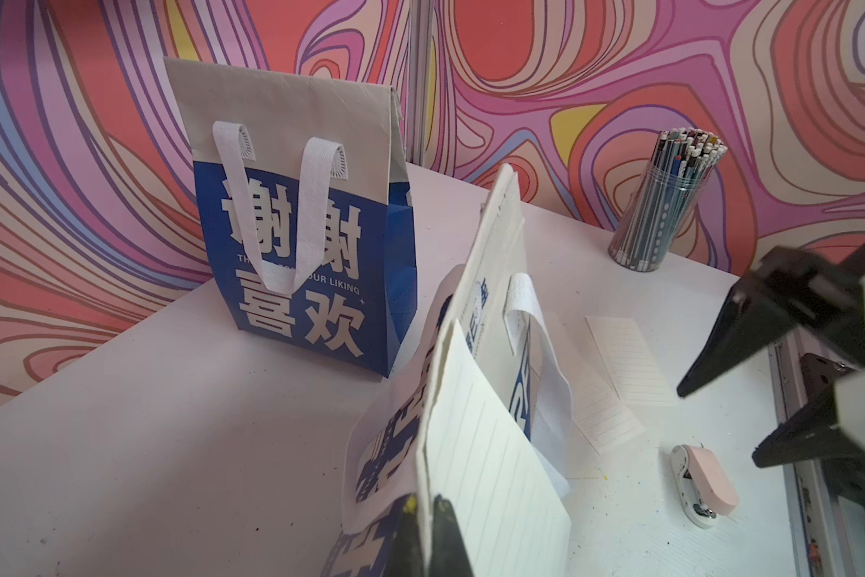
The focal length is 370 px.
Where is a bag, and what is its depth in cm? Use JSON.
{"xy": [301, 177], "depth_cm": 29.0}
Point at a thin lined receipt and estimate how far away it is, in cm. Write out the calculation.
Location: (640, 384)
Edges: (604, 317), (653, 405)
Apparent size = √((653 − 604)² + (405 − 317)²) = 101 px
True size ≈ 12.9 cm
Depth = focal length × true size / apparent size = 370 × 12.9 / 101 = 47.3 cm
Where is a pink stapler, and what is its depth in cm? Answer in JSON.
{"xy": [706, 490], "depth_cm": 33.2}
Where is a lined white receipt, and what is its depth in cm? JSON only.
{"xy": [461, 423], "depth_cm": 11.4}
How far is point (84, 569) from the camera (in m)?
0.283
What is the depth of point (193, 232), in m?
0.501
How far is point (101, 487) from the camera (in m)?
0.324
